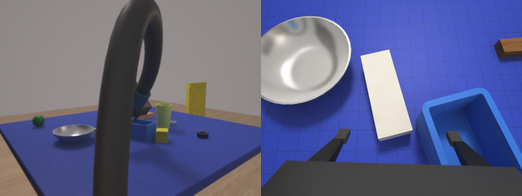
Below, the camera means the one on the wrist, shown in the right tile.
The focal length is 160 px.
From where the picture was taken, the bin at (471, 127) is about twenty-three centimetres away.
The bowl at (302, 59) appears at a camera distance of twenty-eight centimetres.
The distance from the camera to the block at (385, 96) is twenty-two centimetres.
